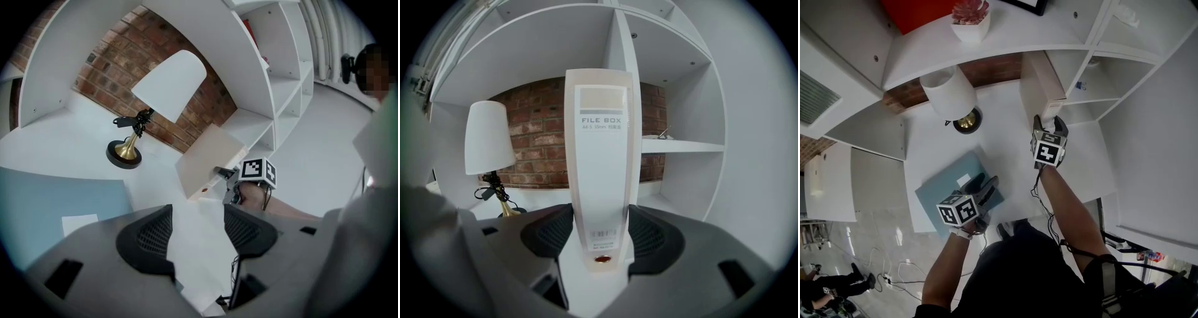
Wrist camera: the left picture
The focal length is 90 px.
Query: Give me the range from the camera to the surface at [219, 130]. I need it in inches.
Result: around 17.1 in
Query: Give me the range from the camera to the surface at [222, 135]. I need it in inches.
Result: around 16.0 in
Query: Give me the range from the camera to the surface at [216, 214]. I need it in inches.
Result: around 17.8 in
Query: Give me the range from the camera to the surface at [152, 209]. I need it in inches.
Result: around 2.9 in
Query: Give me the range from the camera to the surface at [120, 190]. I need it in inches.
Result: around 6.0 in
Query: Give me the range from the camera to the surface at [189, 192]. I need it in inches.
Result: around 15.7 in
